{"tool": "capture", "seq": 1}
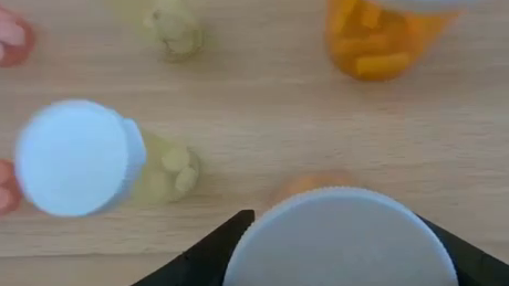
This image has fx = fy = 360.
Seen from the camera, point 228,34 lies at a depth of 16 cm.
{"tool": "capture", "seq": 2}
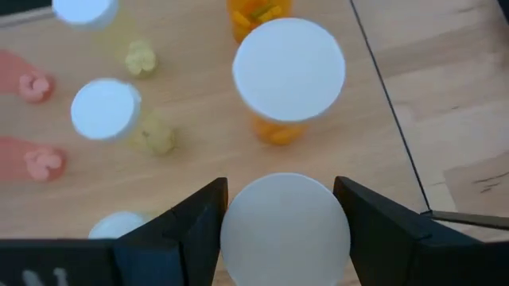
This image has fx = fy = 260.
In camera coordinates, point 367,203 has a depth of 8 cm.
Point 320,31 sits 12 cm from the camera.
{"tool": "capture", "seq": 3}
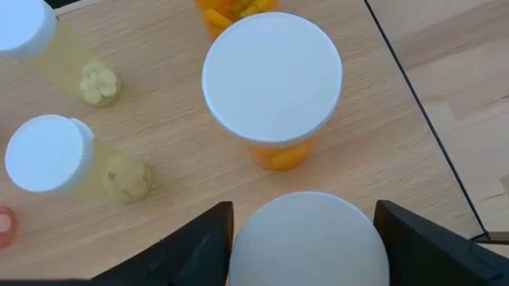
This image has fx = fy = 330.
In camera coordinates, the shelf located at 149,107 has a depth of 18 cm.
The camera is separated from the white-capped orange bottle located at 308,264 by 9 cm.
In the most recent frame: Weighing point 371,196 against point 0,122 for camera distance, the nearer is point 371,196.
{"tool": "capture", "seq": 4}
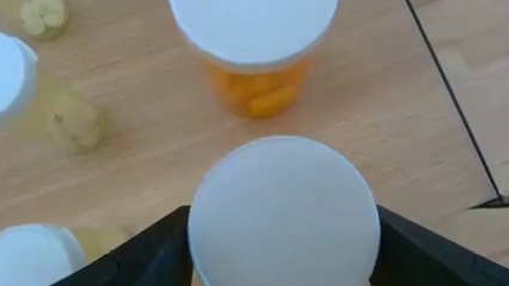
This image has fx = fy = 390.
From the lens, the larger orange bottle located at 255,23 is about 11 cm away.
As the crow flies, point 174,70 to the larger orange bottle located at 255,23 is 7 cm.
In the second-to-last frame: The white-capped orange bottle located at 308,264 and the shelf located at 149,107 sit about 13 cm from each other.
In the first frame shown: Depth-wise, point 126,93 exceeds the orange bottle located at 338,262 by 9 cm.
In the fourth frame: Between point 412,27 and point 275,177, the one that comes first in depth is point 275,177.
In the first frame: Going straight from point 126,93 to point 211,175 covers 5 cm.
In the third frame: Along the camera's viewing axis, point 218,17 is 17 cm out.
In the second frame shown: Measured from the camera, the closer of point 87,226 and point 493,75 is point 87,226.
